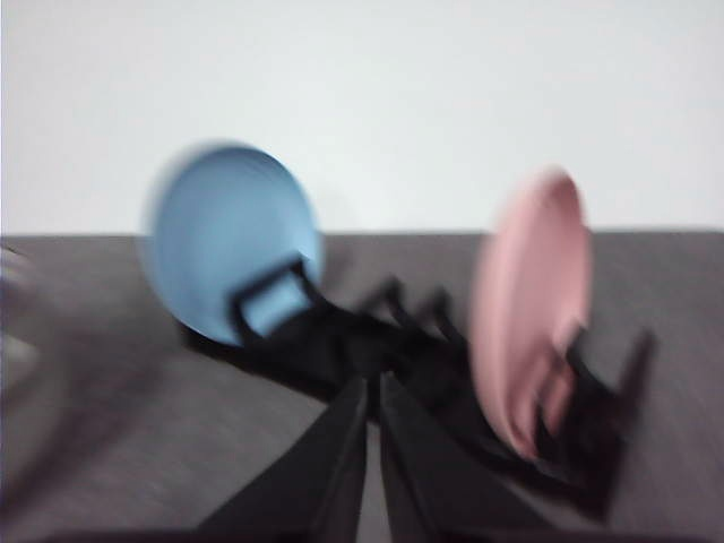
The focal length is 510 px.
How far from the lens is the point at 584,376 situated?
40.4cm

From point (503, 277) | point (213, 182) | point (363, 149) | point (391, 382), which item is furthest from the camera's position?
point (363, 149)

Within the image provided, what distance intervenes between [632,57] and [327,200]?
43.4cm

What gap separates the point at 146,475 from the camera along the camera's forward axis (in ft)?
1.241

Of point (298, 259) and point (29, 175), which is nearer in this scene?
point (298, 259)

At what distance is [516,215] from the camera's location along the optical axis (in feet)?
0.978

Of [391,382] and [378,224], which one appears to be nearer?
[391,382]

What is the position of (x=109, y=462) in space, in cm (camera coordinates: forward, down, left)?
(39.1, 14.6, 20.0)

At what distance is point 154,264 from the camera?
16.60 inches

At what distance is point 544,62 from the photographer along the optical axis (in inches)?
25.30

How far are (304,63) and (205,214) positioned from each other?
0.299 metres

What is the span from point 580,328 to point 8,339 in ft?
1.339

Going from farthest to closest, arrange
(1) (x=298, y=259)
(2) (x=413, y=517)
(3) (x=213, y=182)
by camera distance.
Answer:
1. (1) (x=298, y=259)
2. (3) (x=213, y=182)
3. (2) (x=413, y=517)

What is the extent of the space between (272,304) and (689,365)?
0.392m

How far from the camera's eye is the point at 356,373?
0.423m

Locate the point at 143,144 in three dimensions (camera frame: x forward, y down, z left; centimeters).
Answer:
(75.0, -18.3, 33.3)

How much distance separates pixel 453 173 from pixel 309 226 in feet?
0.835

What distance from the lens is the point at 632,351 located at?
19.07 inches

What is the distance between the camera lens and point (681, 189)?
687 millimetres

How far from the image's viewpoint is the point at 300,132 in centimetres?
71.5

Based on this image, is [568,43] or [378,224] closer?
[568,43]

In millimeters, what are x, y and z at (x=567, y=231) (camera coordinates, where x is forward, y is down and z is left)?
(401, -30, -153)

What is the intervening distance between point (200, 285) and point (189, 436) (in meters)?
0.133
